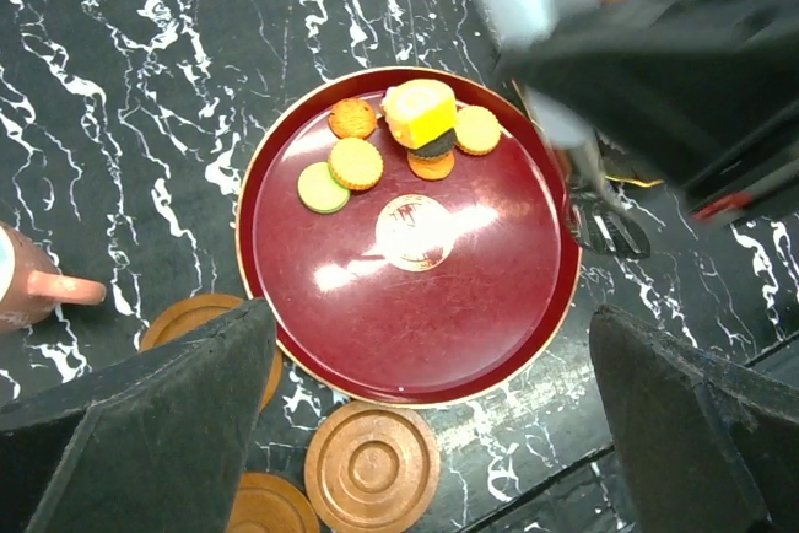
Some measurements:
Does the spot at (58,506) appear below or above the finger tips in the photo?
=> Below
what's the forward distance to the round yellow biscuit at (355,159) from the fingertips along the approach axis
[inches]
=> ~10.7in
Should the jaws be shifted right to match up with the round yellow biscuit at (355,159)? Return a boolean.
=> False
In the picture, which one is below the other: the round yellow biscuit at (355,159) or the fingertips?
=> The fingertips
